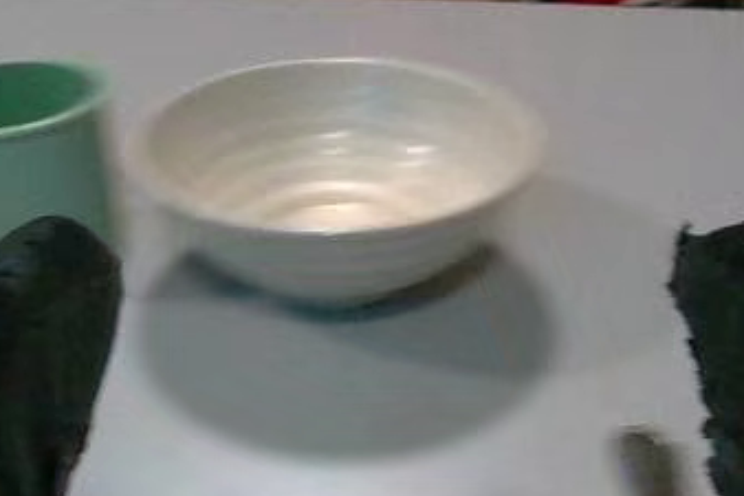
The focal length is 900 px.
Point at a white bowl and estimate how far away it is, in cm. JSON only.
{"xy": [329, 179], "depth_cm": 40.1}
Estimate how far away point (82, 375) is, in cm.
9.1
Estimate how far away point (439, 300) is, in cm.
35.0
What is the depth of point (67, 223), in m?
0.094
